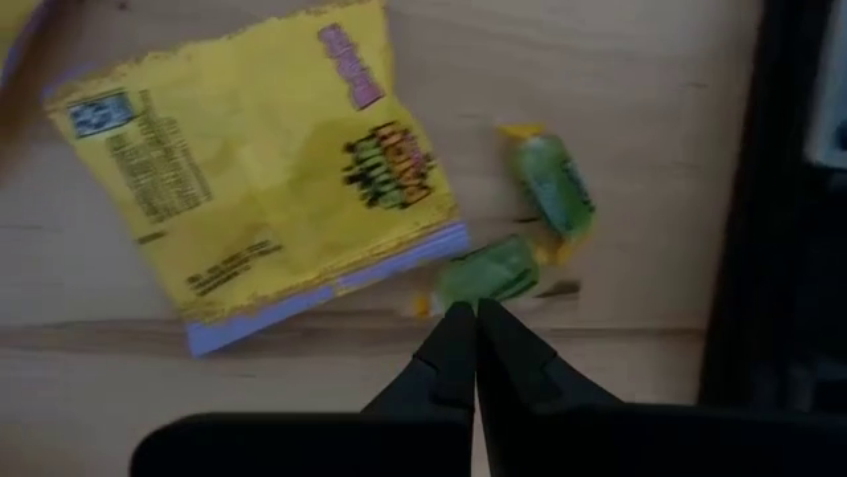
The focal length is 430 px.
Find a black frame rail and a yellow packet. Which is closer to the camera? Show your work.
Black frame rail: pixel (794, 199), depth ≈ 12.8 cm
Yellow packet: pixel (265, 172), depth ≈ 10.6 cm
Compare the depths: 10.6 < 12.8
Closer to the camera: yellow packet
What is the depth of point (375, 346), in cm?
12.8
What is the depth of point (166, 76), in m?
0.101
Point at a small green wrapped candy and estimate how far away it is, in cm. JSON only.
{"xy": [490, 270], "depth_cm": 12.5}
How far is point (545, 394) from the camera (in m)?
0.061
